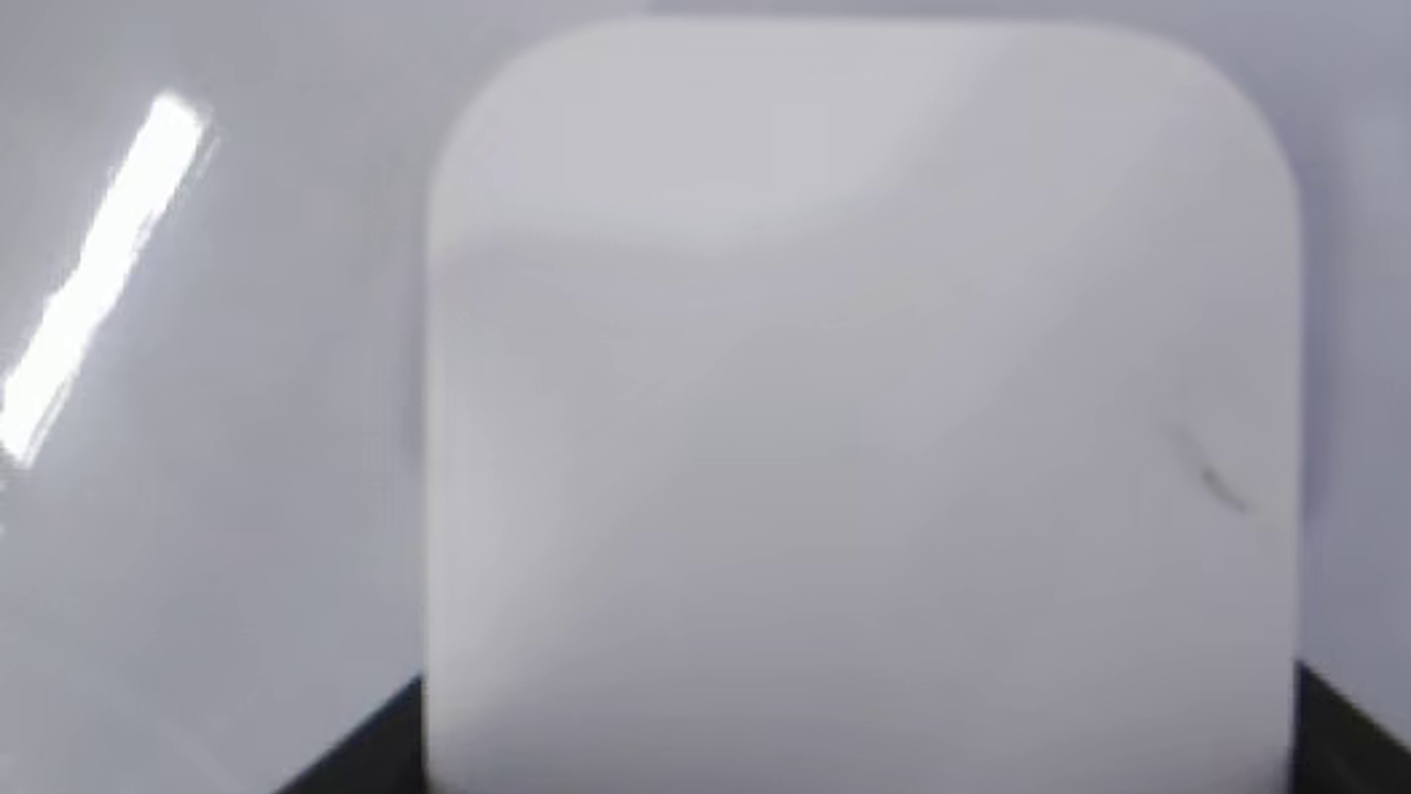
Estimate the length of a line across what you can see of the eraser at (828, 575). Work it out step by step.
True span ≈ 6.0 cm
Endpoints: (427, 575), (1296, 575)
Span in pixels = 1296 - 427 = 869 px
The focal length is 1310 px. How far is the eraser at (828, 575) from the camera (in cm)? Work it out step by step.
Depth = focal length · true span / span in pixels = 1310 · 6.0 / 869 = 9.0 cm
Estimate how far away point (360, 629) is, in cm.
13.3
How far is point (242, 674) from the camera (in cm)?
13.4
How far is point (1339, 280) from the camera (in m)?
0.127
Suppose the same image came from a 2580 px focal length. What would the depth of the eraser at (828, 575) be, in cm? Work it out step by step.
Depth = focal length · true span / span in pixels = 2580 · 6.0 / 869 = 17.8 cm
